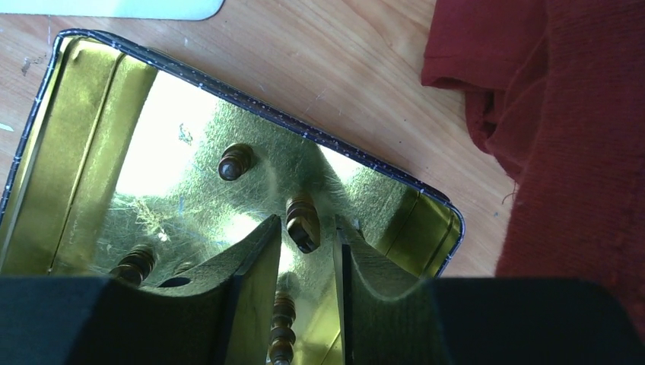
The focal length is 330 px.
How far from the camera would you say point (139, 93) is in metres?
0.159

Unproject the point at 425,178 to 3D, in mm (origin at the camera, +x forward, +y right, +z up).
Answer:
(188, 61, 1)

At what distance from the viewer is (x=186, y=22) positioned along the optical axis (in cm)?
15.4

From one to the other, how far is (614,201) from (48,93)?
152 mm

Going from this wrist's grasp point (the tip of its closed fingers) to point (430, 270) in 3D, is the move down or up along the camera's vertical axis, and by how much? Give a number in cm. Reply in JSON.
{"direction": "down", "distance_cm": 2.2}

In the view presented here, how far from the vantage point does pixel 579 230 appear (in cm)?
5.0

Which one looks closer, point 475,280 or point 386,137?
point 475,280

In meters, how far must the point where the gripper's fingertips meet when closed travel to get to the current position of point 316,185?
0.036

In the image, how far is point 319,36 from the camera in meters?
0.162

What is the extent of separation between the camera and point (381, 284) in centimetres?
7.1

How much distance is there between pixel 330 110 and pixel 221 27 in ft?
0.217

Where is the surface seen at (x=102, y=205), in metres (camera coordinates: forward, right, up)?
(0.172, -0.115, -0.013)

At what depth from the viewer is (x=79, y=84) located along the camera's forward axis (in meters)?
0.124

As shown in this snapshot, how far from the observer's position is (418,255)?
0.163 meters

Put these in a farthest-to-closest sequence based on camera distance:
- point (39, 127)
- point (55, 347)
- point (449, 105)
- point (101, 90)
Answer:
point (449, 105) → point (101, 90) → point (39, 127) → point (55, 347)

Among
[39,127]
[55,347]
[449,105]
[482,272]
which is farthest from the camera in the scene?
[482,272]

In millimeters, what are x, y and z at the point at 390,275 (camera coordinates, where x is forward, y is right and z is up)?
(79, 17, -23)

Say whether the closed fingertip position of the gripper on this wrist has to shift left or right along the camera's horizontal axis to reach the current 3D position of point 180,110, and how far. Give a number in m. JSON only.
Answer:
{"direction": "left", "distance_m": 0.063}

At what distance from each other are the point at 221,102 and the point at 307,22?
5.8 cm

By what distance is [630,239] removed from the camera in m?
0.045

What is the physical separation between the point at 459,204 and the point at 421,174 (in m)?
0.032

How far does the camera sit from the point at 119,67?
5.93 inches

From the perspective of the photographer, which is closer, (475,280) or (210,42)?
(475,280)

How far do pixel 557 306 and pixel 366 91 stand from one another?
15.1cm

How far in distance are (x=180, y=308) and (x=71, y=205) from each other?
16.5cm

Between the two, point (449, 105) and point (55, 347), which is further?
point (449, 105)

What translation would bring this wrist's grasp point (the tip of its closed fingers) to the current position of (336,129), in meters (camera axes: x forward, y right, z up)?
(0.026, 0.015, 0.047)
